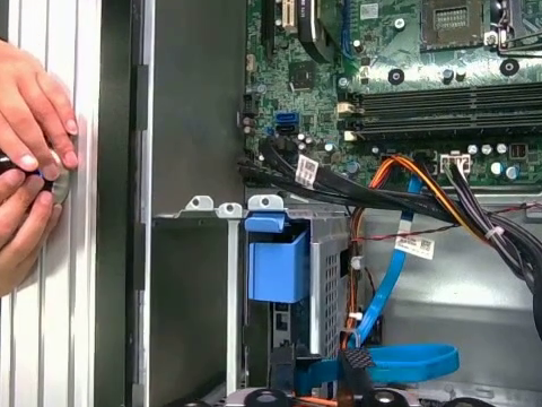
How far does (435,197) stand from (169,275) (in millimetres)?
164

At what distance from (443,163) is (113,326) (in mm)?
218

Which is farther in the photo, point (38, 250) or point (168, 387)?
point (38, 250)

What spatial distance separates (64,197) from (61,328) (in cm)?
13.2

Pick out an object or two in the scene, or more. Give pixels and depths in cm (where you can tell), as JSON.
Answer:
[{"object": "motherboard", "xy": [438, 32], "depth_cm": 31.1}, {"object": "blue data cable", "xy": [404, 361]}]

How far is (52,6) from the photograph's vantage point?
47.5 cm

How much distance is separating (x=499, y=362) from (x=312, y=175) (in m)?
0.193

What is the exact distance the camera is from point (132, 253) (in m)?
0.217

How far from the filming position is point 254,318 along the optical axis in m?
0.211

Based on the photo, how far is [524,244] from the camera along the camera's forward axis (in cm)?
23.9

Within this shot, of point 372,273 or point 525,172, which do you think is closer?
point 525,172

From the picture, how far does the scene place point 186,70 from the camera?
0.864 feet

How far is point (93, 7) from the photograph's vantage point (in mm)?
454

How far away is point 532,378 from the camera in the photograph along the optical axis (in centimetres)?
30.3

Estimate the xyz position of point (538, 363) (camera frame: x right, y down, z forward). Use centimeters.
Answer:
(18.5, 11.1, 30.1)

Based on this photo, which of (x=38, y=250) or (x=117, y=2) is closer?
(x=117, y=2)

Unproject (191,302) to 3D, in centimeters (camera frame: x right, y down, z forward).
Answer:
(-5.1, 6.3, 29.1)

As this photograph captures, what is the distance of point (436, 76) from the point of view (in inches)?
12.30
